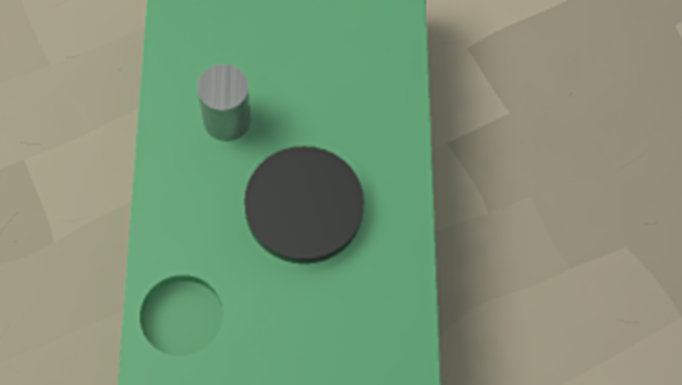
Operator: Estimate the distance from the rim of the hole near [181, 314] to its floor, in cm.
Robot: 0.8
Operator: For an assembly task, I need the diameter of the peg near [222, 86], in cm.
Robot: 1.8
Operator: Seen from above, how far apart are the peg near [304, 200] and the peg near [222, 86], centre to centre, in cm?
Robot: 4.5
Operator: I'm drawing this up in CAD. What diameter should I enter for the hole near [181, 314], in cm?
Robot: 2.9
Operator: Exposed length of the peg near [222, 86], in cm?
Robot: 2.7
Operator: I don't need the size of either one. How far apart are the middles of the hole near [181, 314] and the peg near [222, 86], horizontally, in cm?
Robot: 7.6
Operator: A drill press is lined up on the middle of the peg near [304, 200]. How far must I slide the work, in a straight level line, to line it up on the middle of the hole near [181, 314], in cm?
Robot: 5.8
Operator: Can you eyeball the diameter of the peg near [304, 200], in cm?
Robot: 4.3
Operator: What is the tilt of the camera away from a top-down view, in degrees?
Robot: 21
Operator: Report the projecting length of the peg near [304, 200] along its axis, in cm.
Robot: 0.7
